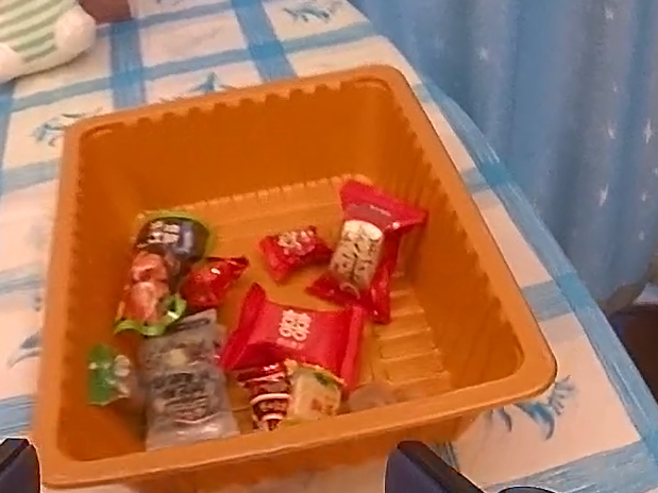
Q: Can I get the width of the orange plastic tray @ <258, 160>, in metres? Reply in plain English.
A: Width-wise, the orange plastic tray @ <258, 160> comes in at 0.216 m.
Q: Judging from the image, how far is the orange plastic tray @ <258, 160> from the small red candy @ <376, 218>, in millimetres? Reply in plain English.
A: The orange plastic tray @ <258, 160> and the small red candy @ <376, 218> are 120 mm apart.
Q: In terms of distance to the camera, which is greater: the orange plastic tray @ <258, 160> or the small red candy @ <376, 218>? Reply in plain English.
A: Comparing the small red candy @ <376, 218> and the orange plastic tray @ <258, 160>, the more distant object is the orange plastic tray.
